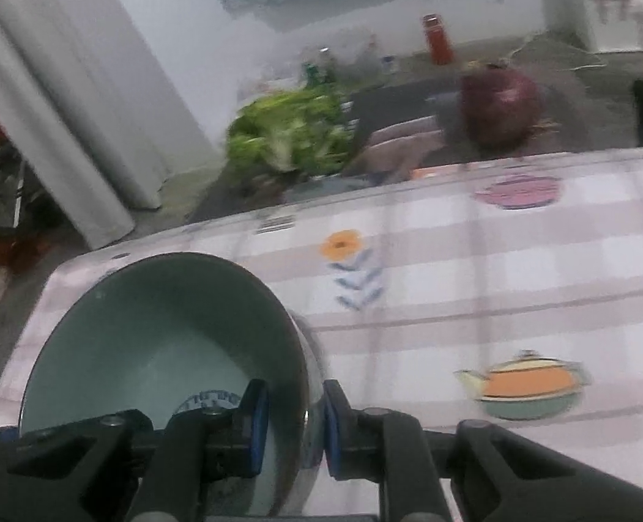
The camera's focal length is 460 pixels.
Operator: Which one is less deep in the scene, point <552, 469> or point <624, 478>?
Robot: Point <552, 469>
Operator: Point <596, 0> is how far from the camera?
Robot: 1.170 m
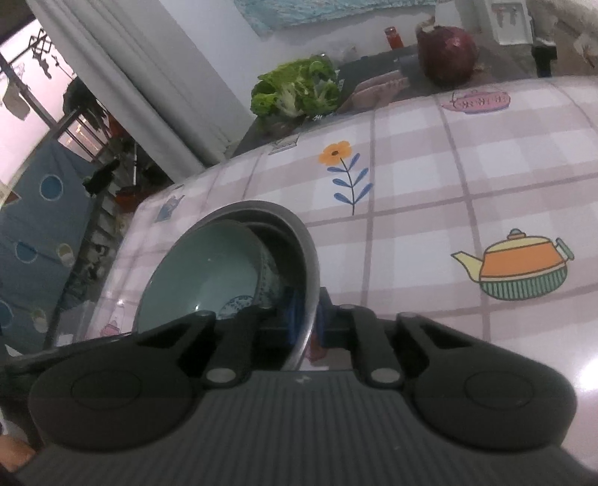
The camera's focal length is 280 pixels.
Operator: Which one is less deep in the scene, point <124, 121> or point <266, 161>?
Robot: Point <266, 161>
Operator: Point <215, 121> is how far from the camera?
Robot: 1.579 m
